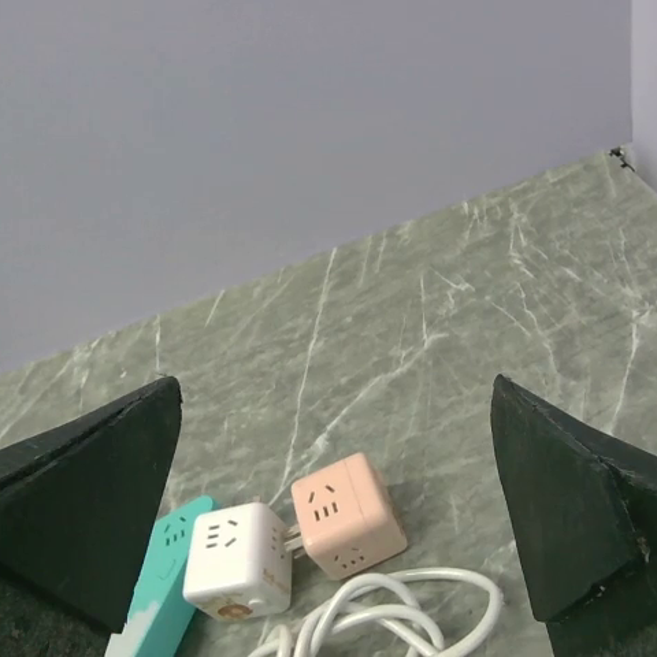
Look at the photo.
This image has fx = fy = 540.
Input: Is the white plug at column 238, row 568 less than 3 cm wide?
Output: No
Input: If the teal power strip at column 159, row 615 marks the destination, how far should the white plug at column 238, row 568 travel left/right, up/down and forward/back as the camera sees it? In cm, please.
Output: 5.5 cm left; 3.7 cm down; 1.1 cm forward
